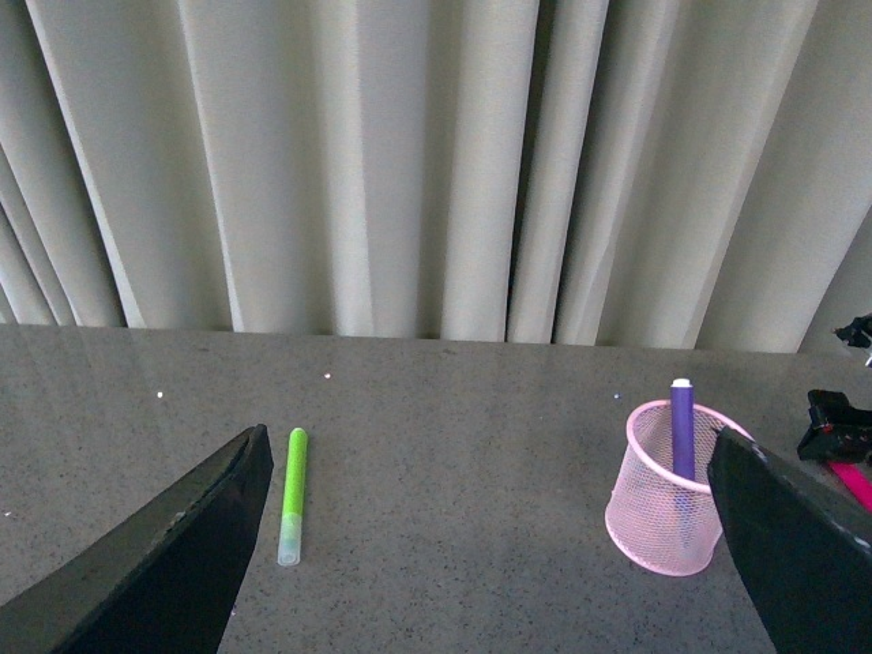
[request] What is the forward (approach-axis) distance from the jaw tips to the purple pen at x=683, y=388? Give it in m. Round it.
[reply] Approximately 0.24 metres.
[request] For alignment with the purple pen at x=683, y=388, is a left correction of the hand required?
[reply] No.
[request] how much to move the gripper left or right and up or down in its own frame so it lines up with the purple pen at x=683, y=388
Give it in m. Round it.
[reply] 0.17 metres right; 0.16 metres down.
